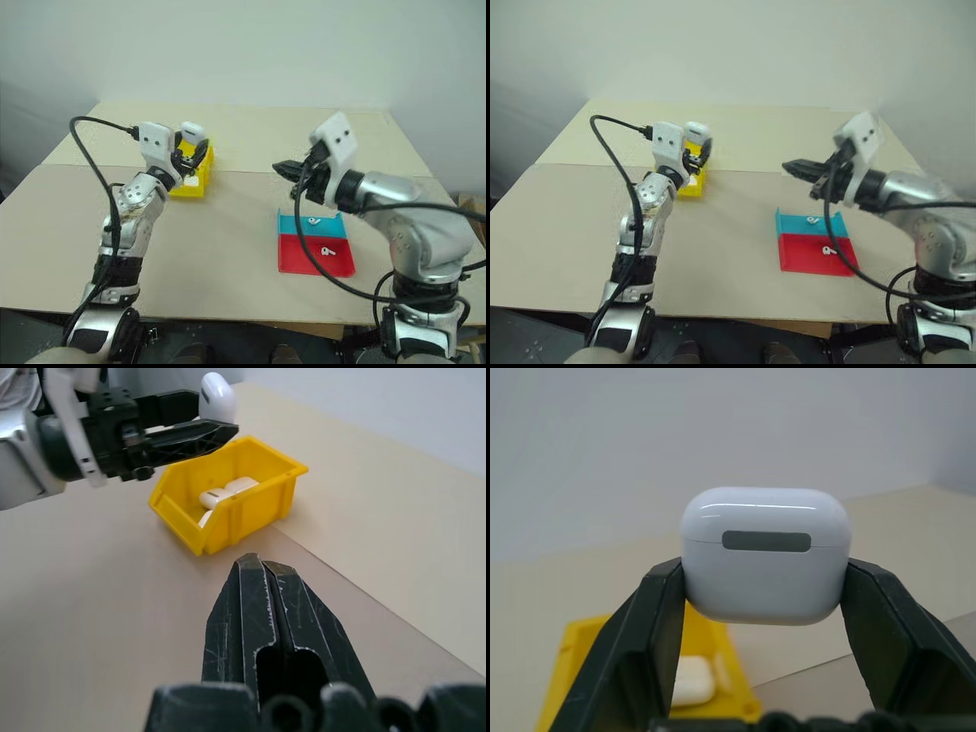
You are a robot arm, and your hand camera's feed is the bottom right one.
- gripper opening for the white case @ (766, 555): 48 millimeters
